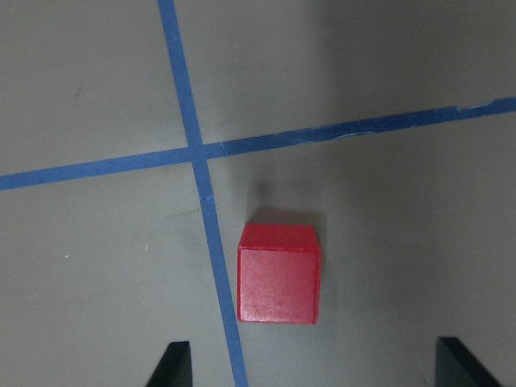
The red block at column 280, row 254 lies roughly 8.0 centimetres from the fingertips.
